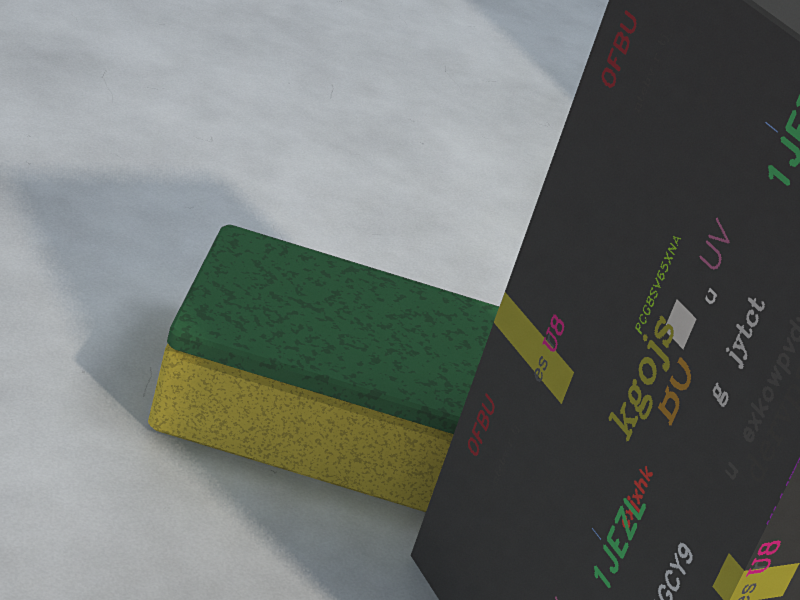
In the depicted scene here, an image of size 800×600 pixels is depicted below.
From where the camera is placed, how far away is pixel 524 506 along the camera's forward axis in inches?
14.93

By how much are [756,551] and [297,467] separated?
0.163 m

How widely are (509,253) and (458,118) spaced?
0.115 meters

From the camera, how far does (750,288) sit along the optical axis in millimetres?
310

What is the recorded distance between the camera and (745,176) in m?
0.311

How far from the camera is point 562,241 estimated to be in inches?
14.32

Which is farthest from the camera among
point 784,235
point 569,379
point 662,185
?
point 569,379

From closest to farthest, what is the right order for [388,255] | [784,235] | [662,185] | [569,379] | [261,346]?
[784,235], [662,185], [569,379], [261,346], [388,255]

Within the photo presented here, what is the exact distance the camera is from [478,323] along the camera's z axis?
0.473 meters

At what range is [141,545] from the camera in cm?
40.2

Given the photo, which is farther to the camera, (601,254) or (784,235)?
(601,254)

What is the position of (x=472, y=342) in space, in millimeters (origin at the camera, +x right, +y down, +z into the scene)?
(21, 12, 463)

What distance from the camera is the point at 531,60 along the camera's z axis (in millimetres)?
775

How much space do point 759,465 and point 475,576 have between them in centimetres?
11.0

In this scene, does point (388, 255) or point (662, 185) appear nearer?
point (662, 185)

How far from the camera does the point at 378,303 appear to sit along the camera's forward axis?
467mm

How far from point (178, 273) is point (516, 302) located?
0.560 ft

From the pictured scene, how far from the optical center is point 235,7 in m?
0.729

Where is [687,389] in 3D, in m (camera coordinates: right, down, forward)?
(0.059, 0.018, 0.327)

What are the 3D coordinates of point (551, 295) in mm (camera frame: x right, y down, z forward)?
(35, -1, 368)

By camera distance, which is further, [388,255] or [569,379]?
[388,255]

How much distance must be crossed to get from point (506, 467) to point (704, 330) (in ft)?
0.264

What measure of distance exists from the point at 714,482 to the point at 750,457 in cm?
1.2
